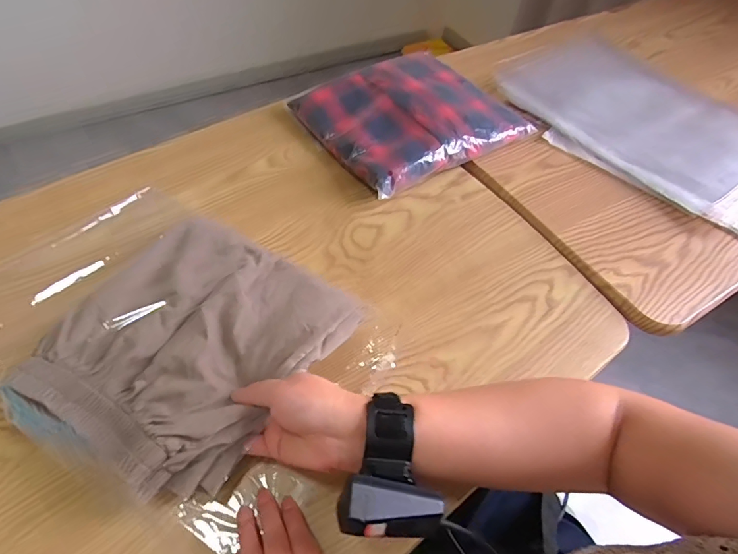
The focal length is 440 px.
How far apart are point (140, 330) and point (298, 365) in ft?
0.494

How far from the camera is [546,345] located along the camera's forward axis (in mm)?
470

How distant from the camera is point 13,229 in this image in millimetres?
520

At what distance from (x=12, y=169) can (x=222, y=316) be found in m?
1.844

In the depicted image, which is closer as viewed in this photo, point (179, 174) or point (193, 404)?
point (193, 404)

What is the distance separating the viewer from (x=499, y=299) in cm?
50.4

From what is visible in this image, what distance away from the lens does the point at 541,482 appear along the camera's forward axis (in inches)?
12.77

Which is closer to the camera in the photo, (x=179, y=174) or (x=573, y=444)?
(x=573, y=444)

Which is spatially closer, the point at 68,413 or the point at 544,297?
the point at 68,413

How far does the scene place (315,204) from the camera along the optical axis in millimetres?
576

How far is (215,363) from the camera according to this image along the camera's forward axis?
1.249ft

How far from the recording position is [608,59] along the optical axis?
0.761 m

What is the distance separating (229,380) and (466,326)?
0.826 feet

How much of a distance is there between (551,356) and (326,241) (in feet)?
0.933

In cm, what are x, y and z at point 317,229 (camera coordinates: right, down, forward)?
(-6.5, -6.0, 55.1)

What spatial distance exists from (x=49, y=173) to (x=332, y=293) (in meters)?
1.778

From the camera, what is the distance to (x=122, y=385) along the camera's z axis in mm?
369

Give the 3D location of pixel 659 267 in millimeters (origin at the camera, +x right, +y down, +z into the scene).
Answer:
(354, -11, 536)

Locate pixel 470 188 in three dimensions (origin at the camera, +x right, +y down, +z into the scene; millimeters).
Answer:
(141, -122, 607)

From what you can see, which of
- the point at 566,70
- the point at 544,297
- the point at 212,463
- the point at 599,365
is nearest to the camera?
the point at 212,463

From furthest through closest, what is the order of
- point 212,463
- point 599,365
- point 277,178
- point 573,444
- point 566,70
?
point 566,70 > point 277,178 > point 599,365 > point 212,463 > point 573,444

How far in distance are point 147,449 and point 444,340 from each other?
0.291 meters

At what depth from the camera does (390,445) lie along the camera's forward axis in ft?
1.033
